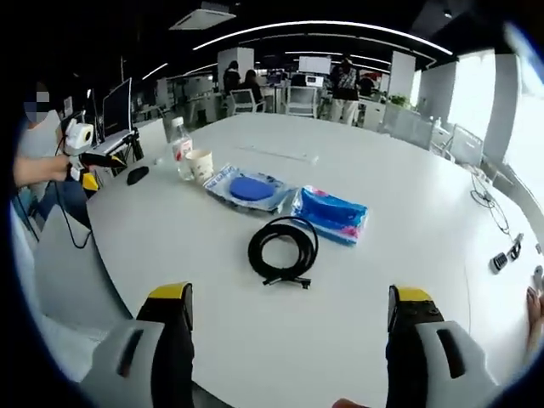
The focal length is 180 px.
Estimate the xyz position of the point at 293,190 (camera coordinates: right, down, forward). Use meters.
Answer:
(0.017, -0.038, 0.386)

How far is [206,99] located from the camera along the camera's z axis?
143.99 inches

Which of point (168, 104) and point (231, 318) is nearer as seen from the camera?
point (231, 318)

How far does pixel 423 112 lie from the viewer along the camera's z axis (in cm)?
351.2

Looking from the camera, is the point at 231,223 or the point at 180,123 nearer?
the point at 231,223

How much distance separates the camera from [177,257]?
0.260m

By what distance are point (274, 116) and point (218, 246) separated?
990 mm

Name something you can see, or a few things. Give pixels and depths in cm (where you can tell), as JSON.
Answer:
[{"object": "coiled black cable", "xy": [282, 248]}, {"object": "smooth white round table", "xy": [408, 255], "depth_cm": 26.7}, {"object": "clear bottle", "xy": [178, 146]}, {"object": "white bench", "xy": [408, 204], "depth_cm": 38.0}, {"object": "paper cup", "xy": [200, 165], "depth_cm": 38.3}]

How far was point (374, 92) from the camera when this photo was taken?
4.090 meters

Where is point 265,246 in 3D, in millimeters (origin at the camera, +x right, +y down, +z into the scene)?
(-33, 62, 289)

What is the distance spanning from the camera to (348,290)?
0.748ft

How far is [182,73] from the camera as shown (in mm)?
3453

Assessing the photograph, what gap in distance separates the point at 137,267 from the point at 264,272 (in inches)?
9.62

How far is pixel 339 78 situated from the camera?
202.8 cm

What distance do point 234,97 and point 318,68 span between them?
1658mm

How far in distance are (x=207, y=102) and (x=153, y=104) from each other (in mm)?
1758

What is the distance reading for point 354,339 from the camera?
171 millimetres

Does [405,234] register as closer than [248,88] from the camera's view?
Yes
